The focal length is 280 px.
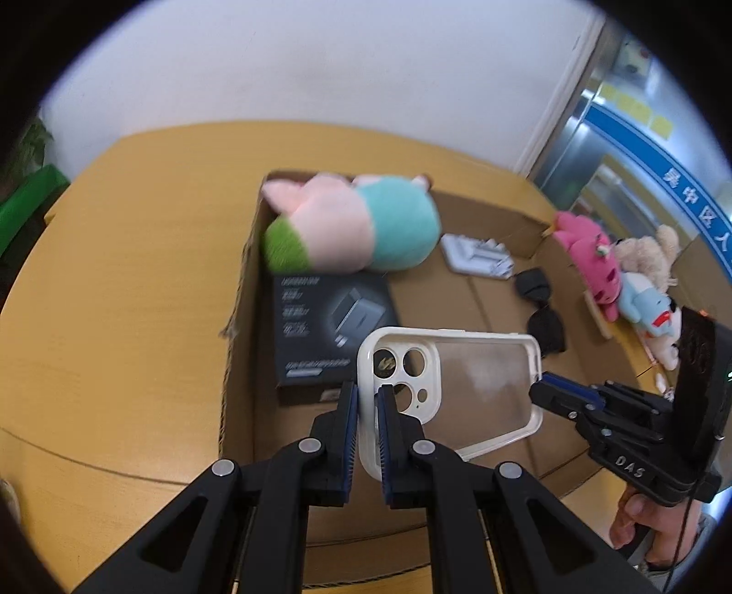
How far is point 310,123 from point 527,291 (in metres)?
0.656

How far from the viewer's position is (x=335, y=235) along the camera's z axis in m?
0.232

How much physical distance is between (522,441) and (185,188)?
55.6 cm

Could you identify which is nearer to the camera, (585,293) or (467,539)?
(467,539)

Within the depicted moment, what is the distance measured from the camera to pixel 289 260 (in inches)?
9.01

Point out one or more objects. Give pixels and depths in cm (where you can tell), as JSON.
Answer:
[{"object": "black product box", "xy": [330, 320], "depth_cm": 20.8}, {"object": "open cardboard box", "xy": [238, 320], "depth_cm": 16.3}, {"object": "clear phone case", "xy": [481, 389]}]

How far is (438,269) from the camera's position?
0.348 metres

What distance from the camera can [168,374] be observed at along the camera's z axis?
0.635 feet

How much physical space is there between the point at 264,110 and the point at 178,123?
0.254m

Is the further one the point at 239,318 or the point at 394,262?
the point at 394,262

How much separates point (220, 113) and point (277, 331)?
0.720 metres

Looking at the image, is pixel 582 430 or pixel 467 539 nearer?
pixel 467 539

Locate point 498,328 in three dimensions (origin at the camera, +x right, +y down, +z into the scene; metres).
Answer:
(0.159, 0.014, 0.315)

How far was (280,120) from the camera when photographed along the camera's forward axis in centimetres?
58.6

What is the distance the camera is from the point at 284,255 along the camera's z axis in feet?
0.743

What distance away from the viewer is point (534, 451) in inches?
9.03

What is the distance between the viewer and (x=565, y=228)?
1.741 ft

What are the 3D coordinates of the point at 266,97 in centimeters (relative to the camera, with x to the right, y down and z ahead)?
(-25.9, -56.4, 52.6)
